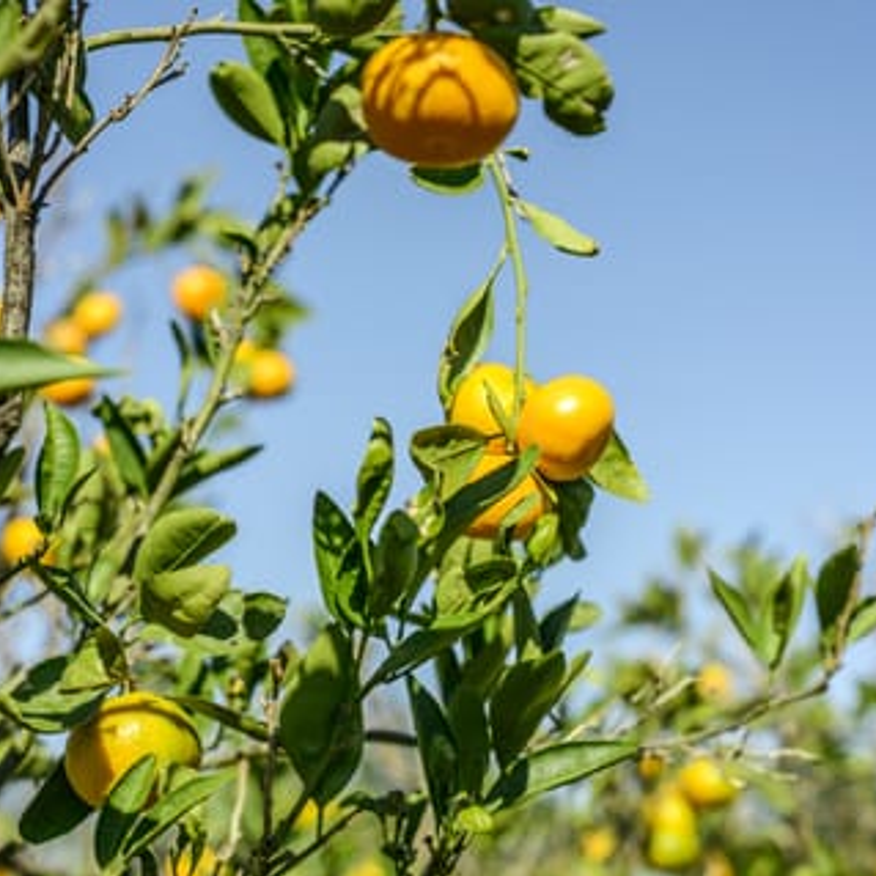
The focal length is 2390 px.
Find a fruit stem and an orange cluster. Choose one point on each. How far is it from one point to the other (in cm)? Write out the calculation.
Fruit stem: pixel (517, 275), depth ≈ 107.6 cm
Orange cluster: pixel (536, 429), depth ≈ 108.7 cm
Gap across the image ≈ 7.0 cm
Depth gap = 108.7 − 107.6 = 1.1 cm
Straight-line distance = √(gap across the image² + depth gap²) = √(7.0² + 1.1²) = 7.1 cm
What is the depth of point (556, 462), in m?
1.104
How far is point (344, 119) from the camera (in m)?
1.128
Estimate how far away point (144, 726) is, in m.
1.084
